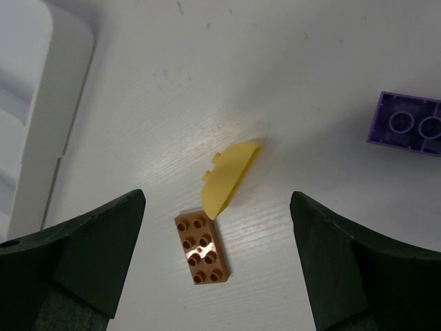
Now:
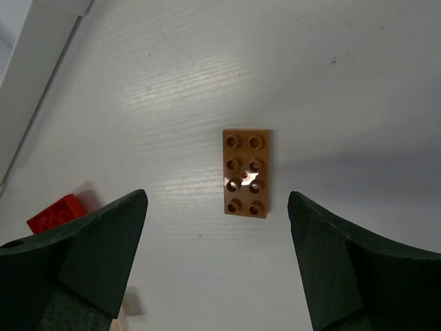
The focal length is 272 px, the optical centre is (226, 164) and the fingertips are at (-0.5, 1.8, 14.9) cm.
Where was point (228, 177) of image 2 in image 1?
[188, 254]
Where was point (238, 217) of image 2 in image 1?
[205, 285]
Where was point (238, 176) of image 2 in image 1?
[195, 251]
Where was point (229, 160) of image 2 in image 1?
[184, 241]
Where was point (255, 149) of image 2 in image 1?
[200, 228]
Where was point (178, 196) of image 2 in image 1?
[160, 277]
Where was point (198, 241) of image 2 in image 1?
[184, 312]
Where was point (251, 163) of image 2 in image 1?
[200, 240]
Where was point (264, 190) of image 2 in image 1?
[217, 259]
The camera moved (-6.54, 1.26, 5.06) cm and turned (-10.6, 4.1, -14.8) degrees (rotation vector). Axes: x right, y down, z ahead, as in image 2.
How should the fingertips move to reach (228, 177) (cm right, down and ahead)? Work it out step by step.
Same point in image 1: (188, 254)
Lens distortion: small
With the camera's turn undone = (188, 254) rotated by (10.6, -4.1, 14.8) degrees = (155, 188)
Shift in x = 155 - 228 = -73 px
Pixels from centre = 155 - 226 = -71 px
Depth = (focal length * move right - pixels from centre * move ahead) / shift = (272 * (-6.54) - (-71) * 5.06) / (-73) = (-1778.88 - (-359.26)) / (-73) = -1419.62 / (-73) = 19.4 cm
Right of the camera = (x - centre x) * depth / focal length = (228 - 226) * 19.4 / 272 = 0.1 cm
Down from the camera = (y - centre y) * depth / focal length = (177 - 164) * 19.4 / 272 = 0.9 cm
From the fingertips = (right, down, depth) - fingertips = (0.1, 0.9, 19.4) - (-0.5, 1.8, 14.9) = (0.6, -0.9, 4.5) cm
If I closed now, would that point be between the fingertips? no
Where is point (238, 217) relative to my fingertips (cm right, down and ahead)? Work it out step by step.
Same point in image 1: (205, 285)
Lens distortion: small
With the camera's turn undone = (205, 285) rotated by (10.6, -4.1, 14.8) degrees = (165, 219)
Shift in x = 165 - 238 = -73 px
Pixels from centre = 165 - 226 = -61 px
Depth = (focal length * move right - pixels from centre * move ahead) / shift = (272 * (-6.54) - (-61) * 5.06) / (-73) = (-1778.88 - (-308.66)) / (-73) = -1470.22 / (-73) = 20.1 cm
Right of the camera = (x - centre x) * depth / focal length = (238 - 226) * 20.1 / 272 = 0.9 cm
Down from the camera = (y - centre y) * depth / focal length = (217 - 164) * 20.1 / 272 = 3.9 cm
From the fingertips = (right, down, depth) - fingertips = (0.9, 3.9, 20.1) - (-0.5, 1.8, 14.9) = (1.4, 2.1, 5.2) cm
If I closed now, would that point be between the fingertips? no
